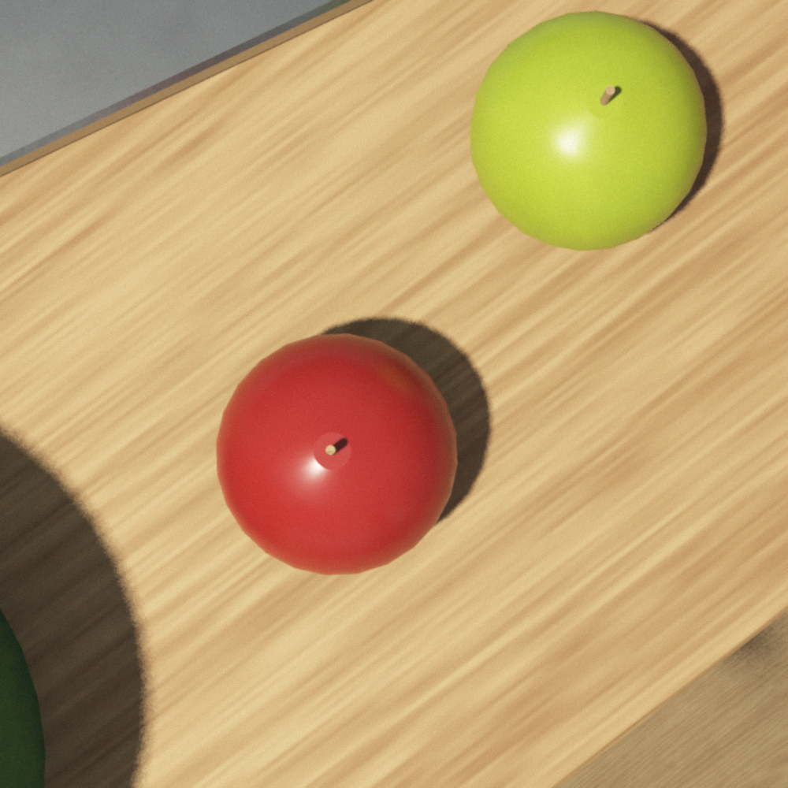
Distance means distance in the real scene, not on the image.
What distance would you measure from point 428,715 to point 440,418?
0.106 meters

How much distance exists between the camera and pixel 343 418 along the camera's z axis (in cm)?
36.0

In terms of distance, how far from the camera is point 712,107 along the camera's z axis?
434 mm

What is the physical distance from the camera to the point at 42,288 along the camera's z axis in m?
0.429

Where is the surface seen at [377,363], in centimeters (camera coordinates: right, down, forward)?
(-0.5, -0.9, 37.2)

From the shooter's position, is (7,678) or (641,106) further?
(7,678)

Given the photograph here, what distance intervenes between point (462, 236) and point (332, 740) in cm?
17.0

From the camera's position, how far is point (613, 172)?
0.369 meters

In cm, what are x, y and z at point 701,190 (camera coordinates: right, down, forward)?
(10.2, -6.8, 43.2)

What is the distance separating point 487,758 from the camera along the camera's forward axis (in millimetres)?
418

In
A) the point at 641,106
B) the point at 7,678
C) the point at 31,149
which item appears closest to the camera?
the point at 641,106

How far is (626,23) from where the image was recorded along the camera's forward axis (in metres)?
0.379

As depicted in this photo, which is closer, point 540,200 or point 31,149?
point 540,200

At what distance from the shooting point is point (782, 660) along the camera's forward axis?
1.020 m

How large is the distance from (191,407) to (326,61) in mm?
124

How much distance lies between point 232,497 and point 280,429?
0.094 ft

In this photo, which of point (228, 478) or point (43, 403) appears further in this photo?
point (43, 403)

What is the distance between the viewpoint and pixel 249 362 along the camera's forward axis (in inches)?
16.83

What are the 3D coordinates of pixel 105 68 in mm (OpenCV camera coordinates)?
(-94, -106, 422)

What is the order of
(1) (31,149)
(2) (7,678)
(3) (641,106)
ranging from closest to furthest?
(3) (641,106), (2) (7,678), (1) (31,149)

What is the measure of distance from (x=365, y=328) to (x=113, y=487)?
97 millimetres

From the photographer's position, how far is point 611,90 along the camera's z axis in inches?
14.01

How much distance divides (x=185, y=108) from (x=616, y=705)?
24.2 cm
